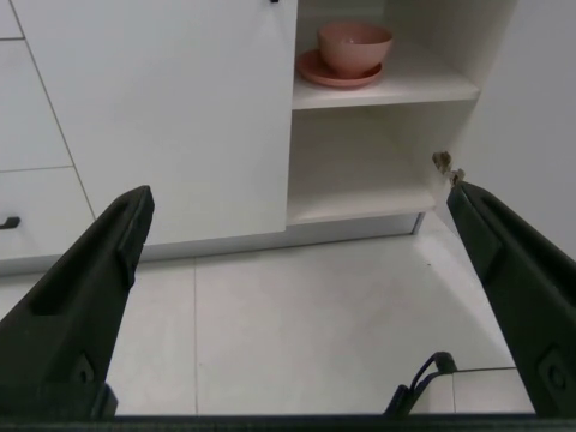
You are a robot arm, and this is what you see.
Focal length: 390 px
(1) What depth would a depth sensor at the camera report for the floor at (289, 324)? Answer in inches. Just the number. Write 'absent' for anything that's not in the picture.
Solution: 31.7
